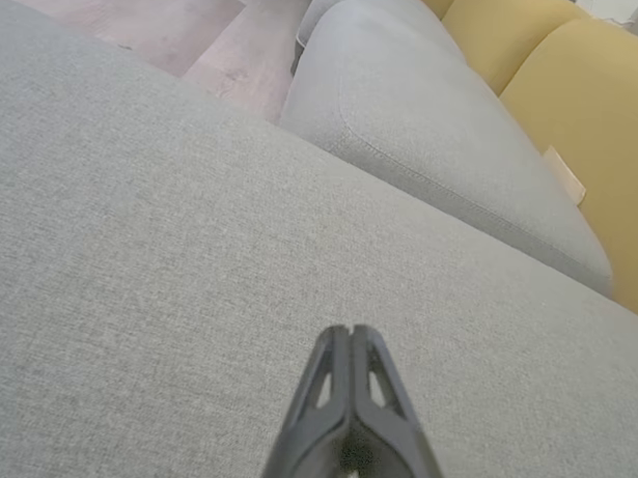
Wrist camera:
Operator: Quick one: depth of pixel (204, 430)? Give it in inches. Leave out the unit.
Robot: 7.5
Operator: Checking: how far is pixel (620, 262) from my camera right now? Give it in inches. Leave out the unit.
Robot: 33.9
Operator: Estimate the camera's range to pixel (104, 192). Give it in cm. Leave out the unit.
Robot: 26.7
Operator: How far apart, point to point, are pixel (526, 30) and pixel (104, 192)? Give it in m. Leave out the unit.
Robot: 1.739
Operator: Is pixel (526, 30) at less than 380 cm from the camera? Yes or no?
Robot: Yes.
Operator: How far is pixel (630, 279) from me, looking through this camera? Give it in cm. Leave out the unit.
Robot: 82.7
